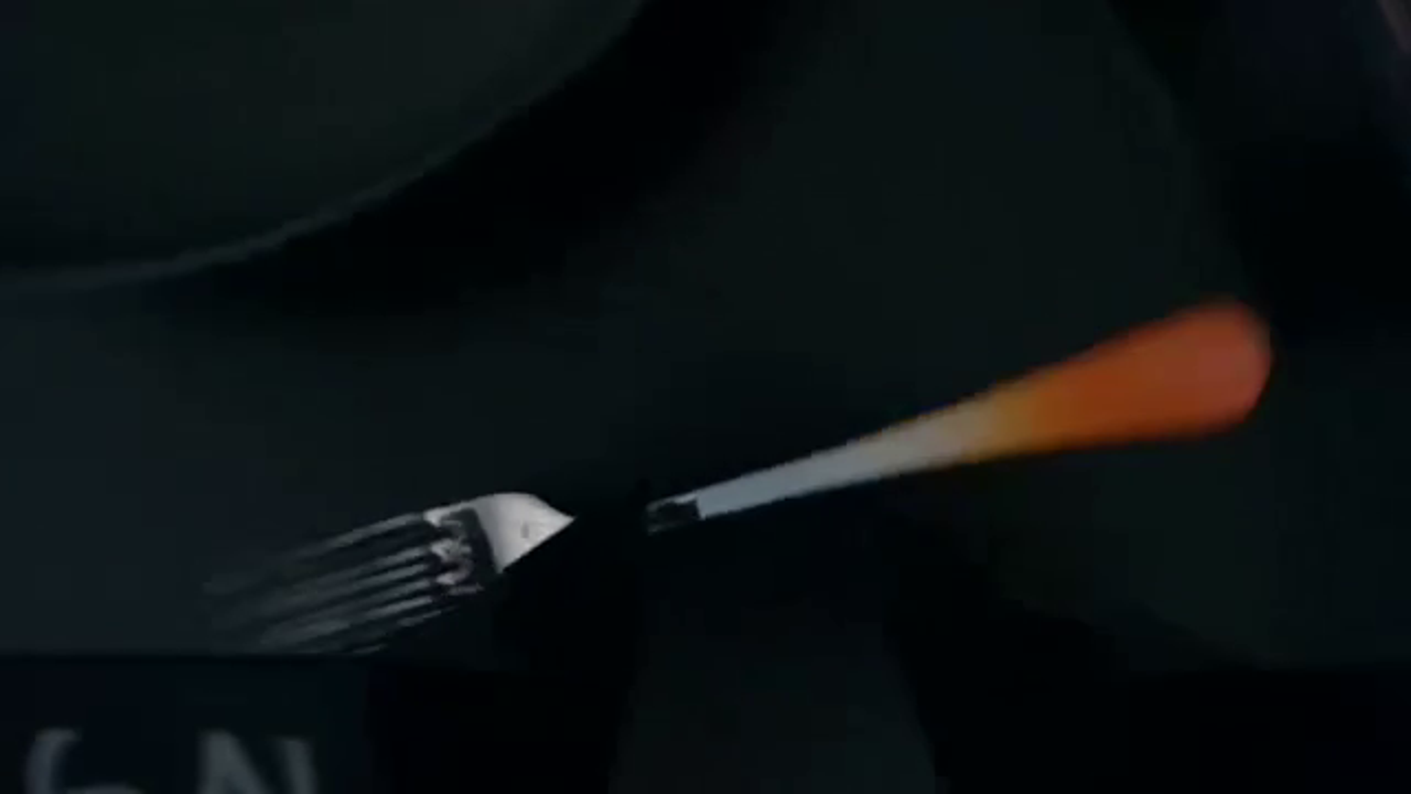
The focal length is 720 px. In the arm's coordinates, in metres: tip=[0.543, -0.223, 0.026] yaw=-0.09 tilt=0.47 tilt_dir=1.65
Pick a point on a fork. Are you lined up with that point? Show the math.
Fork: at (882, 464)
Spot straight below the gripper: (777, 524)
Gap right in the image: about 0.018 m
Gap up in the image: about 0.011 m
Image right, in the arm's axes = (cos(yaw), sin(yaw)) = (cos(-0.09), sin(-0.09)) = (0.996, -0.090)
Image up, in the arm's axes = (-sin(yaw), cos(yaw)) = (0.090, 0.996)
Move = gap right * image right + gap up * image up = 0.018 * (0.996, -0.090) + 0.011 * (0.090, 0.996) = (0.019, 0.009) m
Target = tip + move = (0.543, -0.223) + (0.019, 0.009) = (0.562, -0.214) m
Length of the move = sqrt(0.019^2 + 0.009^2) = 0.021 m
Lined up (within 0.02 m)? 0.021 >= 0.02, so no
